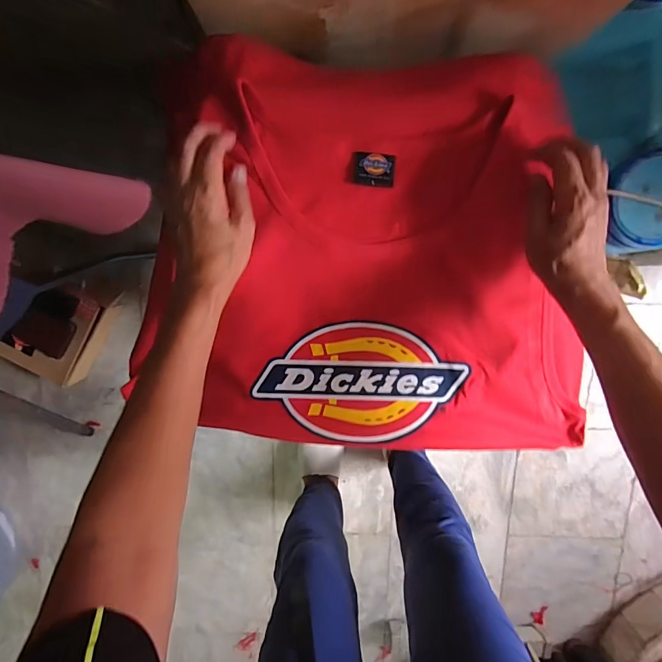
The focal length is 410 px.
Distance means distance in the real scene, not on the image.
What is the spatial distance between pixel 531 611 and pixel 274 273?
1185mm

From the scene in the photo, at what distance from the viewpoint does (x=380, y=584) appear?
1048 mm

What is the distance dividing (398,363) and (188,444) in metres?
0.23

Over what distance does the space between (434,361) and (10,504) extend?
103.7cm

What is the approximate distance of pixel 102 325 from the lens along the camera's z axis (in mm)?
898

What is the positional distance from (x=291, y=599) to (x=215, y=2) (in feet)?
2.11

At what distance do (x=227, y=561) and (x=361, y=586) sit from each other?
360mm

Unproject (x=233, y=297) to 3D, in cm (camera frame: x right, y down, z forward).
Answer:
(-10.4, -3.6, 44.4)

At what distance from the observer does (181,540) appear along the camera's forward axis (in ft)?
3.32

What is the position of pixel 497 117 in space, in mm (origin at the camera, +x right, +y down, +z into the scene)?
(158, -202, 396)

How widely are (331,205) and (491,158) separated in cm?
16.0

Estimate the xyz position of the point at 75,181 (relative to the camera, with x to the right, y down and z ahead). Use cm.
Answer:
(-12.0, -7.0, 19.7)

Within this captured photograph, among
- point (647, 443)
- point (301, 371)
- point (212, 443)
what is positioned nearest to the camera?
point (647, 443)

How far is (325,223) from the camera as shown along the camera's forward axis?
0.42 metres

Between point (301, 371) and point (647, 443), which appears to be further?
point (301, 371)

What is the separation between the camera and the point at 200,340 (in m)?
0.35

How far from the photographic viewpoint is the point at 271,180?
41.2cm

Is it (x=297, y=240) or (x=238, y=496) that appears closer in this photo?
(x=297, y=240)

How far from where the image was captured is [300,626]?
46.5cm

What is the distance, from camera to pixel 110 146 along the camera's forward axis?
2.333 feet

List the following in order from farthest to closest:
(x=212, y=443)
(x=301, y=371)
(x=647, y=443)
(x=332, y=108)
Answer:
(x=212, y=443)
(x=301, y=371)
(x=332, y=108)
(x=647, y=443)

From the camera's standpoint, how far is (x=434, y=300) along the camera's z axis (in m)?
0.44

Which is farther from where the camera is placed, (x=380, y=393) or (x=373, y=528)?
(x=373, y=528)
